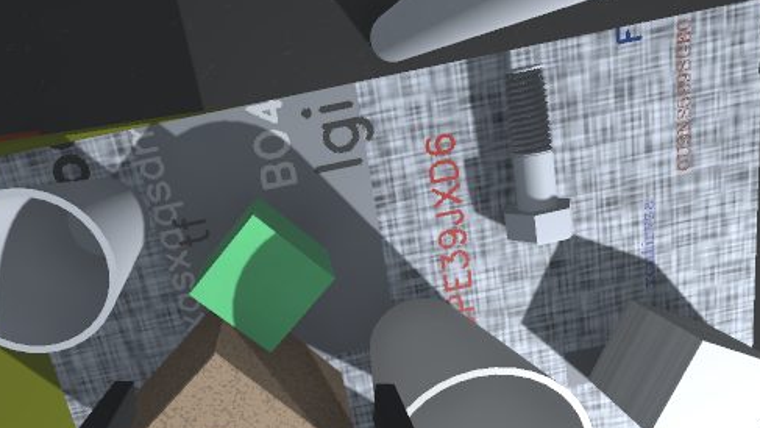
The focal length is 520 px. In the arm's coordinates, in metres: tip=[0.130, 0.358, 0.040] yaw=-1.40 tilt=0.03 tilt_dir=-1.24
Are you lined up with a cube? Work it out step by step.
Cube: pixel (264, 275)
Going straight down, the gripper lands at: (266, 265)
Error right in the picture ≈ -0.001 m
Error up in the picture ≈ -0.006 m
Picture right, in the arm's axes = (cos(yaw), sin(yaw)) = (cos(-1.40), sin(-1.40)) = (0.170, -0.985)
Picture up, in the arm's axes = (-sin(yaw), cos(yaw)) = (0.985, 0.170)
Move = error right × picture right + error up × picture up = -0.001 × (0.170, -0.985) + (-0.006) × (0.985, 0.170) = (-0.006, 0.000) m
Target = tip + move = (0.130, 0.358) + (-0.006, 0.000) = (0.124, 0.358) m
Length of the move = √((-0.006)² + 0.000²) = 0.006 m
Lined up (within 0.02 m)? 0.006 < 0.02, so yes
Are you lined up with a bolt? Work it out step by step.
Bolt: pixel (532, 164)
Going straight down, the gripper lands at: (266, 265)
Error right in the picture ≈ 0.134 m
Error up in the picture ≈ 0.045 m
Picture right, in the arm's axes = (cos(yaw), sin(yaw)) = (cos(-1.40), sin(-1.40)) = (0.170, -0.985)
Picture up, in the arm's axes = (-sin(yaw), cos(yaw)) = (0.985, 0.170)
Move = error right × picture right + error up × picture up = 0.134 × (0.170, -0.985) + 0.045 × (0.985, 0.170) = (0.067, -0.124) m
Target = tip + move = (0.130, 0.358) + (0.067, -0.124) = (0.197, 0.234) m
Length of the move = √(0.067² + (-0.124)²) = 0.141 m
Lined up (within 0.02 m)? 0.141 ≥ 0.02, so no
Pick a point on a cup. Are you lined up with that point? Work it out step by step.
Cup: pixel (42, 260)
Going straight down, the gripper lands at: (266, 265)
Error right in the picture ≈ -0.108 m
Error up in the picture ≈ -0.002 m
Picture right, in the arm's axes = (cos(yaw), sin(yaw)) = (cos(-1.40), sin(-1.40)) = (0.170, -0.985)
Picture up, in the arm's axes = (-sin(yaw), cos(yaw)) = (0.985, 0.170)
Move = error right × picture right + error up × picture up = -0.108 × (0.170, -0.985) + (-0.002) × (0.985, 0.170) = (-0.020, 0.106) m
Target = tip + move = (0.130, 0.358) + (-0.020, 0.106) = (0.110, 0.464) m
Length of the move = √((-0.020)² + 0.106²) = 0.108 m
Lined up (within 0.02 m)? 0.108 ≥ 0.02, so no
